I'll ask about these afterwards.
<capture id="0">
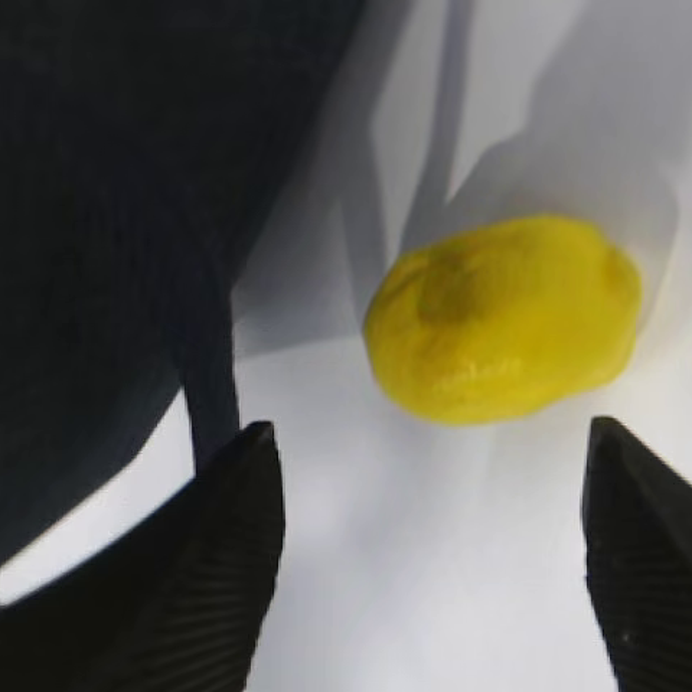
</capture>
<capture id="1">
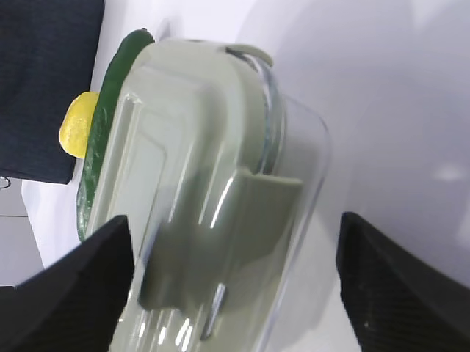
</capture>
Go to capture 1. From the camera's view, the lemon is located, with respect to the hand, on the left.
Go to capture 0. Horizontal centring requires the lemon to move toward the left.
